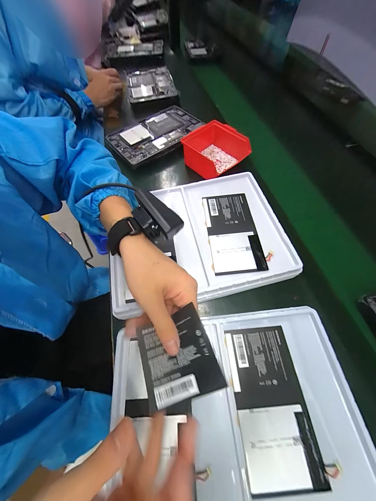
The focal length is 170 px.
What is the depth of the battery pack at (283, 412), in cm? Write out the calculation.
Endpoints: (264, 327), (291, 494)
Physical size: about 23.1 cm
Size in pixels = sqrt((291 - 264)^2 + (494 - 327)^2) = 169 px
Distance from the camera = focal length * physical size / size in pixels = 170 * 23.1 / 169 = 23.2 cm
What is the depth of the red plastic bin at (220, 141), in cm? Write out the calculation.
Endpoints: (187, 166), (238, 132)
Physical size: about 15.8 cm
Size in pixels = sqrt((238 - 187)^2 + (166 - 132)^2) = 61 px
Distance from the camera = focal length * physical size / size in pixels = 170 * 15.8 / 61 = 44.0 cm
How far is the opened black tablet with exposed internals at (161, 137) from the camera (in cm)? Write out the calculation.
Endpoints: (116, 153), (196, 117)
Physical size: about 25.7 cm
Size in pixels = sqrt((196 - 116)^2 + (153 - 117)^2) = 88 px
Distance from the camera = focal length * physical size / size in pixels = 170 * 25.7 / 88 = 49.6 cm
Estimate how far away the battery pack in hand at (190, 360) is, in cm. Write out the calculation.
Endpoints: (181, 308), (212, 392)
Physical size: about 9.3 cm
Size in pixels = sqrt((212 - 181)^2 + (392 - 308)^2) = 90 px
Distance from the camera = focal length * physical size / size in pixels = 170 * 9.3 / 90 = 17.6 cm
